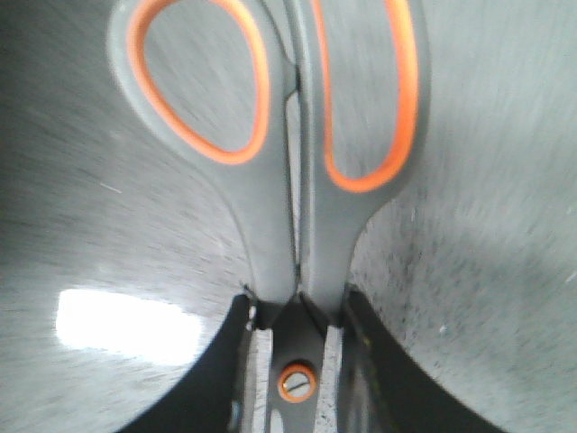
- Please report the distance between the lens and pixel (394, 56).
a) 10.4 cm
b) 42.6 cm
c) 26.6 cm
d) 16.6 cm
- c
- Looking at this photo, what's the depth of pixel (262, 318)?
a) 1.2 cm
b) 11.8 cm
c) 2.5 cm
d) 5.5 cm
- b
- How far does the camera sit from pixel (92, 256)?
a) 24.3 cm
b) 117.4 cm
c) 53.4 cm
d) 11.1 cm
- a
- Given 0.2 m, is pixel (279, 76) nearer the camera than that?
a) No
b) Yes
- b
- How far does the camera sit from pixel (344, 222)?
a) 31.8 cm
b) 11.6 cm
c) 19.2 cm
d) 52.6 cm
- b
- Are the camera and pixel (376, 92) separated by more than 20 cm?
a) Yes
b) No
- a
